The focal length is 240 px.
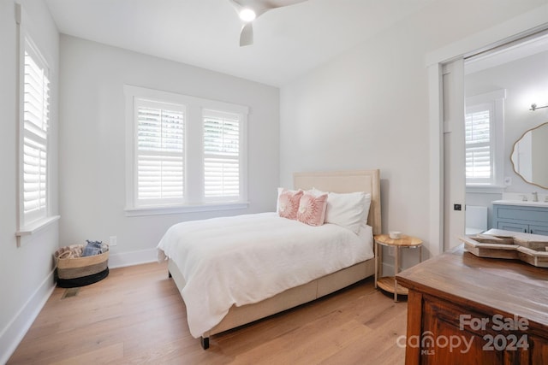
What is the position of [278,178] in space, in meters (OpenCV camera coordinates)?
(0.09, -0.08, 4.55)

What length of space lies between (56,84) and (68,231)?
173cm

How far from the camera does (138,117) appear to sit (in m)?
3.24

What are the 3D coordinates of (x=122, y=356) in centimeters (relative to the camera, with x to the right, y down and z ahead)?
(-100, 115, 155)

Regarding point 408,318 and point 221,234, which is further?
point 221,234

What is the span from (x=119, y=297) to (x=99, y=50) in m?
2.99

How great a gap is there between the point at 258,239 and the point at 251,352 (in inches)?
30.3

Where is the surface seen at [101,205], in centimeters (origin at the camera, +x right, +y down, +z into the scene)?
(-222, 30, 303)

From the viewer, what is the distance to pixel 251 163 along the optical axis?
4.21 metres

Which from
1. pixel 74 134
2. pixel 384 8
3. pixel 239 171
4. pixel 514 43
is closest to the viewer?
pixel 514 43

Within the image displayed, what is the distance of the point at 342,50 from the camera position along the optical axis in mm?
3203

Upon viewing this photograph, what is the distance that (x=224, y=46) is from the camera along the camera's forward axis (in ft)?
10.2

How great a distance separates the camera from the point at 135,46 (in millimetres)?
3098

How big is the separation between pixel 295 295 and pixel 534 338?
1620mm

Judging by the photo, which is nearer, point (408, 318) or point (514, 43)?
point (408, 318)

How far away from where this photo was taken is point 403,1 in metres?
2.30

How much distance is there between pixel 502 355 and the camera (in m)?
0.67

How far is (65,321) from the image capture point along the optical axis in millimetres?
1915

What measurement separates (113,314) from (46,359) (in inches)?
20.7

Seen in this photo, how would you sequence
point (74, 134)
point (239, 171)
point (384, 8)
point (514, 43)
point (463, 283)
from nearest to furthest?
point (463, 283)
point (514, 43)
point (384, 8)
point (74, 134)
point (239, 171)

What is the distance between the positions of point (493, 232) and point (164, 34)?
3.61 meters

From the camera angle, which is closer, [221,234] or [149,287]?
[221,234]

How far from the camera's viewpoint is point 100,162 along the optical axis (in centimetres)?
302
